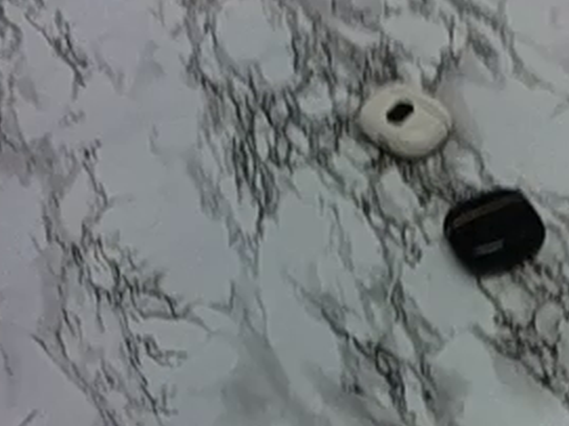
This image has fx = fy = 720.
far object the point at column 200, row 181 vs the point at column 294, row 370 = The point at column 200, row 181.
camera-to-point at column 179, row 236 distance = 42.3 cm.
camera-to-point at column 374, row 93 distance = 44.5 cm.
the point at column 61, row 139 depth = 47.9 cm.
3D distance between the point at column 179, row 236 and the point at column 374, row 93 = 14.7 cm.
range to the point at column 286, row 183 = 43.6 cm.
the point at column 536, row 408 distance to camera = 33.9 cm.
